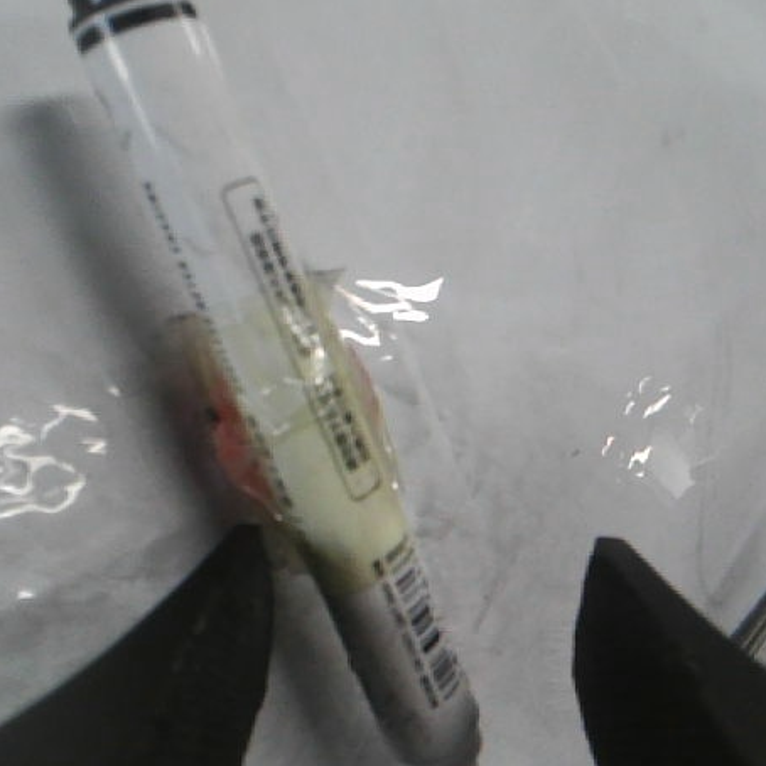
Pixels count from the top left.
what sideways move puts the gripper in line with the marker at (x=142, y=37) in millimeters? 32 millimeters to the left.
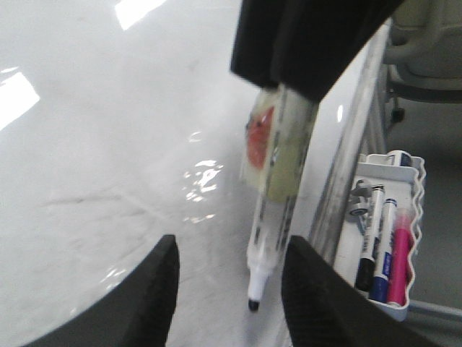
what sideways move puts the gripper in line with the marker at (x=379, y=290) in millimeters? 156 millimeters to the right.
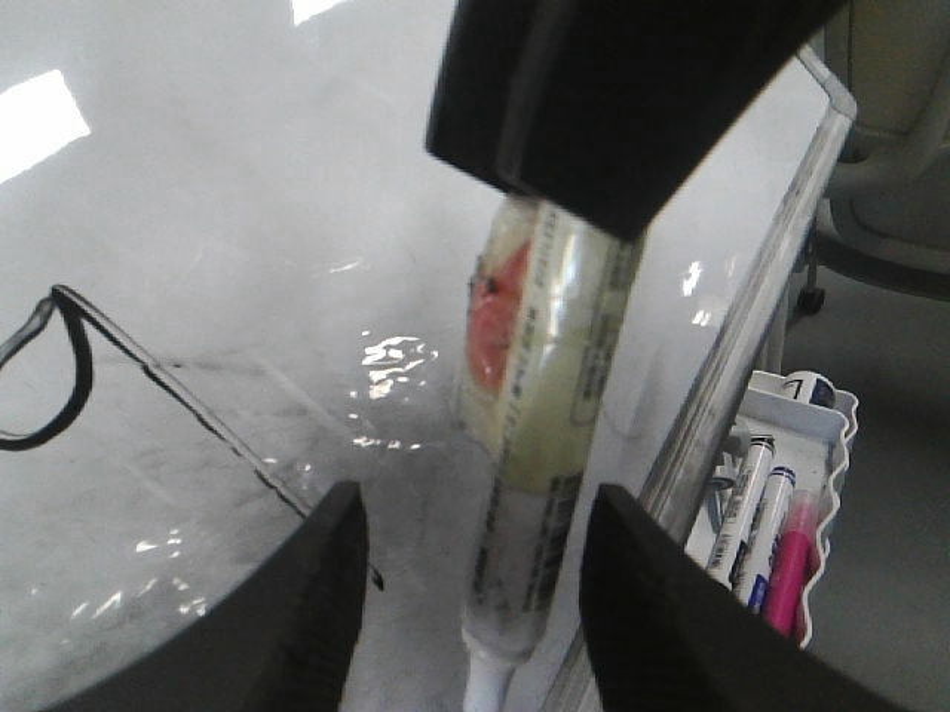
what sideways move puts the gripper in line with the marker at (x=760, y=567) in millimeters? 159 millimeters to the right.
